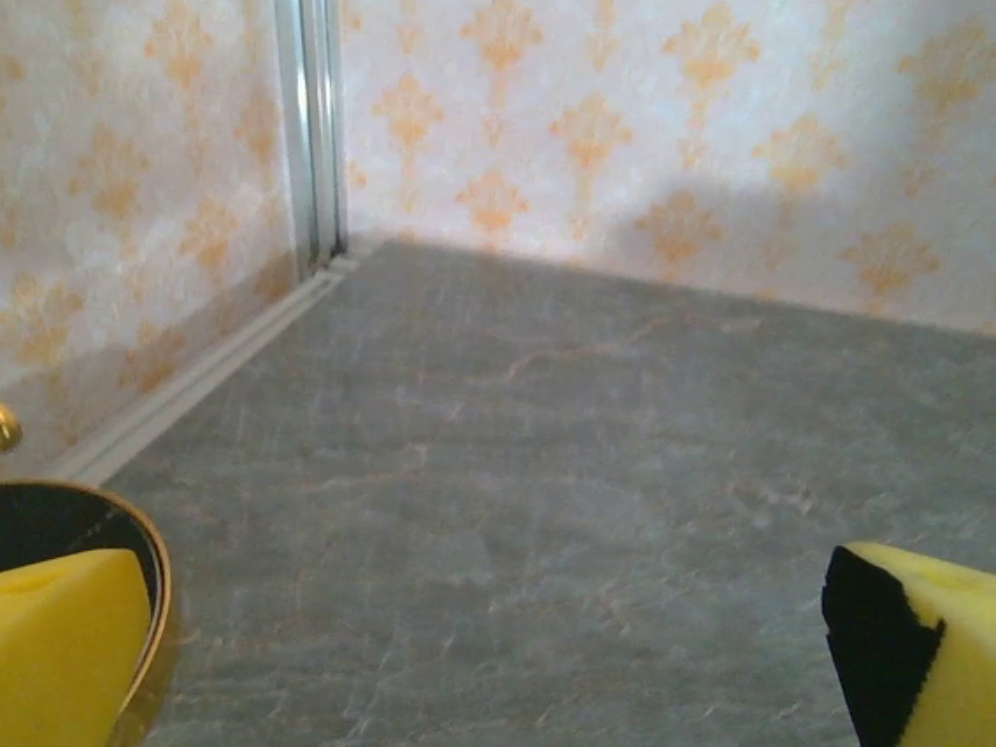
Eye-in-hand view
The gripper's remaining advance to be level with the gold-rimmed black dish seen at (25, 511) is 131 mm.
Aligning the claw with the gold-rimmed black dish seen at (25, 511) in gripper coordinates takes 173 mm to the left and 104 mm down.
